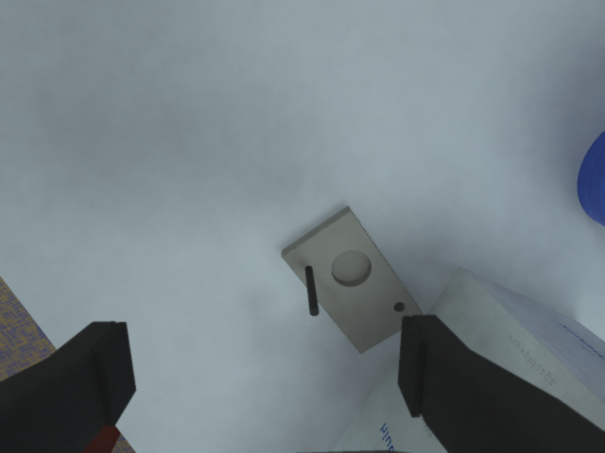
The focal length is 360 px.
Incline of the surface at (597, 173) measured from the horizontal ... 83°
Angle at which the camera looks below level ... 70°
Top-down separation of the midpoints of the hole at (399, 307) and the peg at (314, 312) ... 2.3 inches
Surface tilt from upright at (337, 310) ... 90°
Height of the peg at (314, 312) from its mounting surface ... 1.6 inches
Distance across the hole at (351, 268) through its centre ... 0.9 inches
